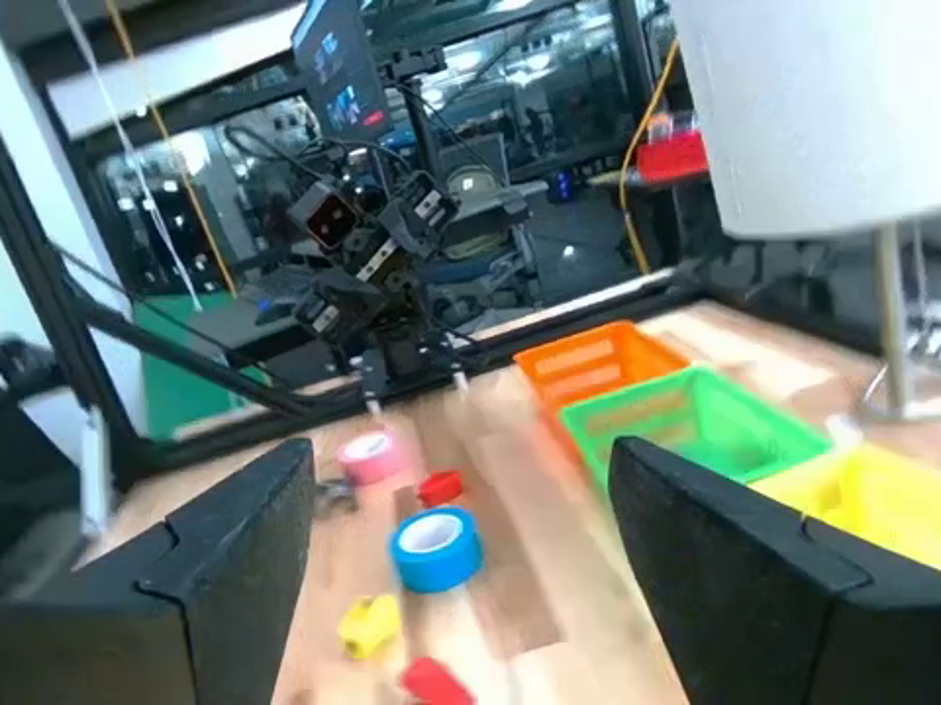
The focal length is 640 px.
**Question:** Between the blue tape roll at (436,551) and the pink roll at (371,457), what's closest to the camera?
**Answer:** the blue tape roll

**Question:** Can the hand, opened 80mm, get around the blue tape roll at (436,551)?
**Answer:** yep

